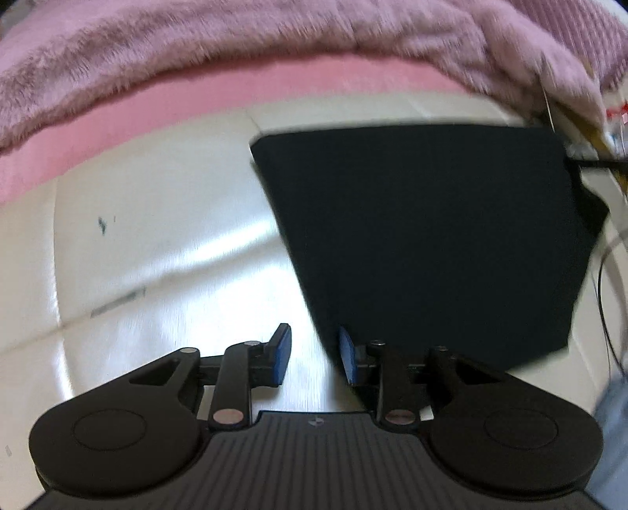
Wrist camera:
Query: What's the range from the camera to the fluffy pink blanket at (274, 42)? I need it in inches.
Result: about 10.2 inches
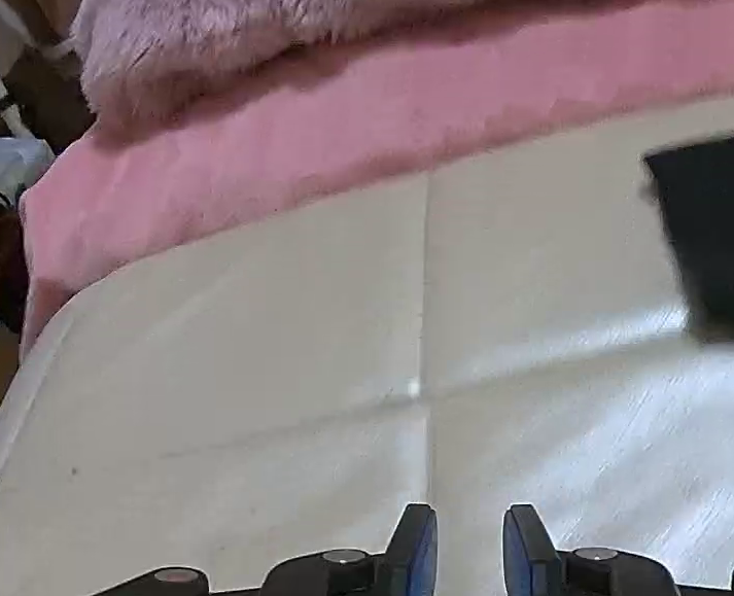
Query: What's the range from the camera to the spot at (82, 58)? I need it in inches.
Result: about 18.3 inches
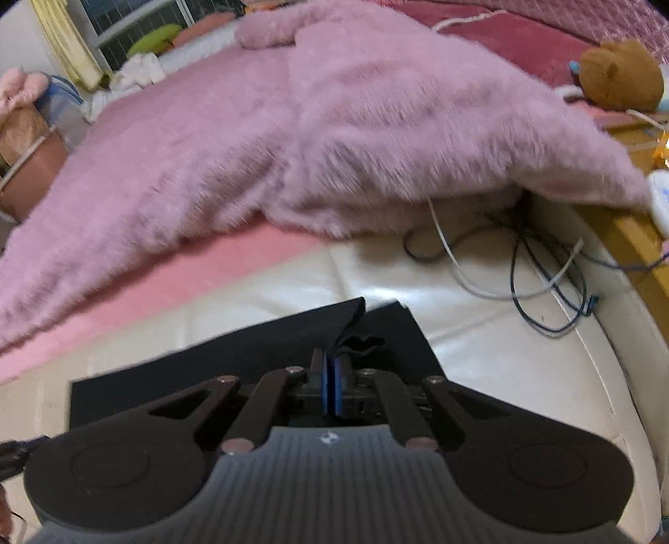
Query: What's the range from the camera to the spot at (139, 286)? I need it in inches.
Result: about 16.7 inches
